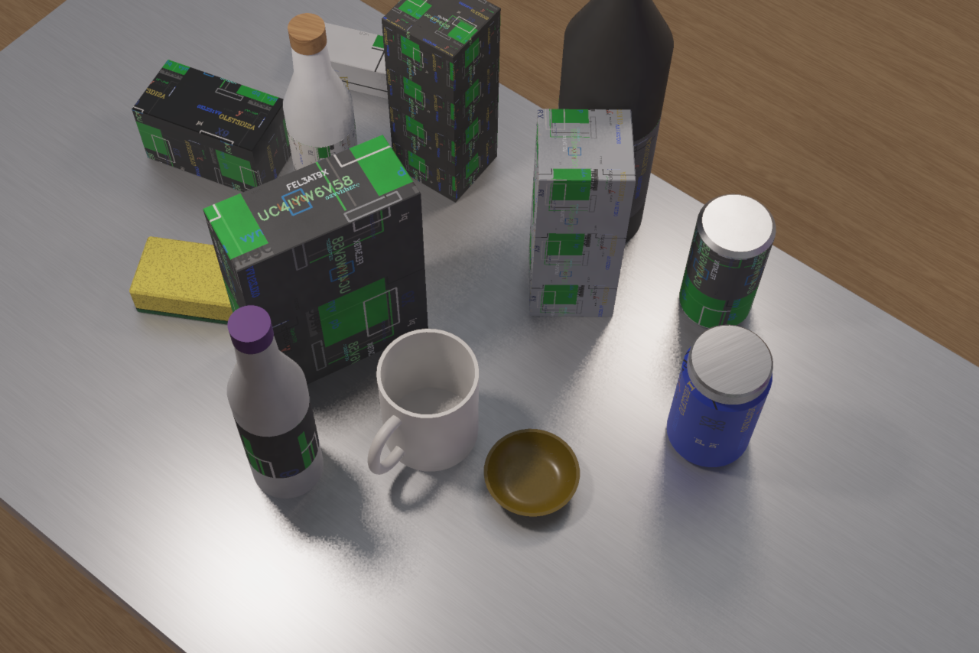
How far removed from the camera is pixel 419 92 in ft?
3.869

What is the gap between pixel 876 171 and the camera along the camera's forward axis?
2.463 m

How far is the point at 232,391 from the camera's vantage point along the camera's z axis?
3.285 feet

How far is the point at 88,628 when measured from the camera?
200.4cm

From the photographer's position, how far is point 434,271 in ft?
4.073

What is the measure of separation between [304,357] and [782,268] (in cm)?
44.9

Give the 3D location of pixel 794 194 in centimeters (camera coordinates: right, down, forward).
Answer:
(55.0, -23.8, 243.4)

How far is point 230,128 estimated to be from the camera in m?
1.232

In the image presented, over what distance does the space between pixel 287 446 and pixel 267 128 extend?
0.336 meters

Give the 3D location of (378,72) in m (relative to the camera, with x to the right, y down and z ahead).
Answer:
(-0.109, -0.248, 1.317)

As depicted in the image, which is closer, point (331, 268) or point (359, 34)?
point (331, 268)

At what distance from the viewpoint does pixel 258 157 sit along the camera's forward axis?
4.055 ft

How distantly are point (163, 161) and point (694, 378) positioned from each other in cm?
57.3

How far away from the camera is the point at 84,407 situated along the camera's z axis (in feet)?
3.820

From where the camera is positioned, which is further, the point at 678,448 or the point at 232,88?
the point at 232,88

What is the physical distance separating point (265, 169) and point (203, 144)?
6.2 cm

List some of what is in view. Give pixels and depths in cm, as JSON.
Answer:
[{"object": "bottle", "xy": [271, 408], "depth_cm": 99.7}, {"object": "sponge", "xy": [180, 281], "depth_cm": 119.1}]
